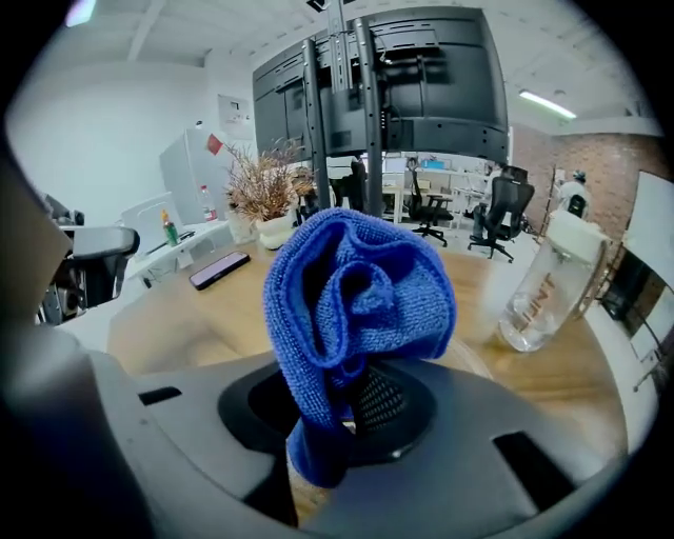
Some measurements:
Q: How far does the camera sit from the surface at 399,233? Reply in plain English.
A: Maybe 7.1 cm.
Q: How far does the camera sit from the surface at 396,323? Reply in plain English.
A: About 6.9 cm.
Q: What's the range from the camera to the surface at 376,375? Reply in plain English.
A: Looks like 6.8 cm.
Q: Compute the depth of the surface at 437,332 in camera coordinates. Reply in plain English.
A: About 6.6 cm from the camera.
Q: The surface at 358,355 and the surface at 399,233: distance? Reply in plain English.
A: I'd say 6.3 cm.
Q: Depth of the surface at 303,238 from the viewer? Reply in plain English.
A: Estimated at 6.9 cm.
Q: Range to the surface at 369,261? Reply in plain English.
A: Roughly 7.1 cm from the viewpoint.
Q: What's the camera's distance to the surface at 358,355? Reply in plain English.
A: Approximately 7.3 cm.
